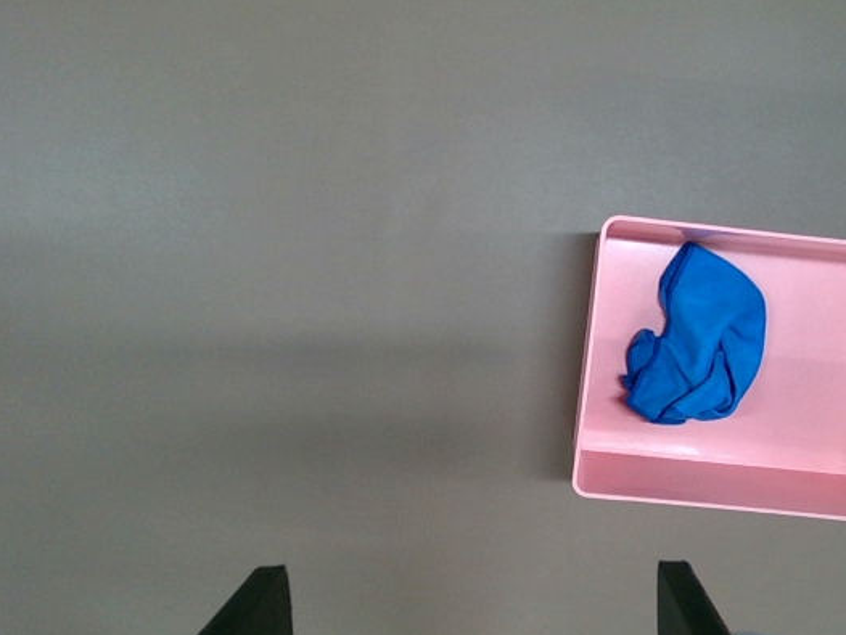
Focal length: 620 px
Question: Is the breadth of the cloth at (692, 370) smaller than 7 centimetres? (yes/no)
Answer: No.

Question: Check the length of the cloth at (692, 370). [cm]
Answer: About 16.6 centimetres.

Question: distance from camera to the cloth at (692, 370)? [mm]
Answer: About 581 millimetres.

